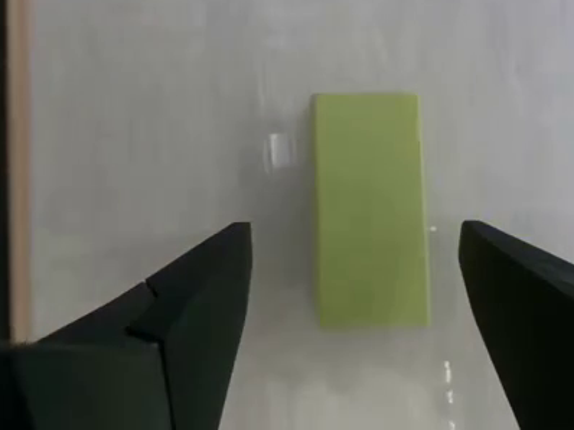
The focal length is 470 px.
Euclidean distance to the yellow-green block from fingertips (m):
0.016
